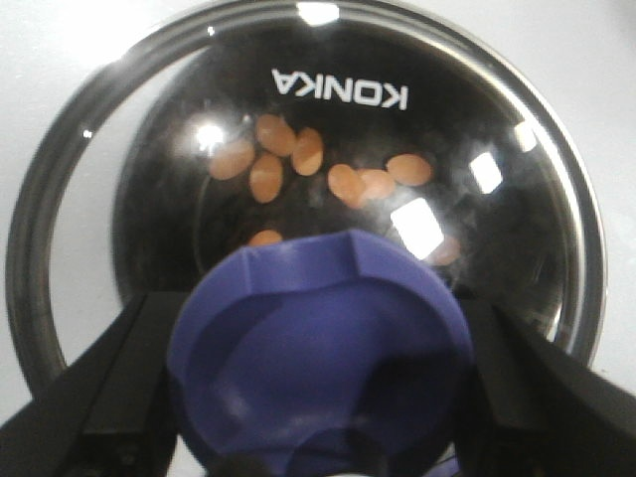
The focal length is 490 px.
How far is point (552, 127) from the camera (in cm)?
23.6
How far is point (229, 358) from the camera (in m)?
0.08
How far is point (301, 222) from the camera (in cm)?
26.4
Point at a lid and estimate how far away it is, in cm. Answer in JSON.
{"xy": [265, 121], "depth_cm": 25.7}
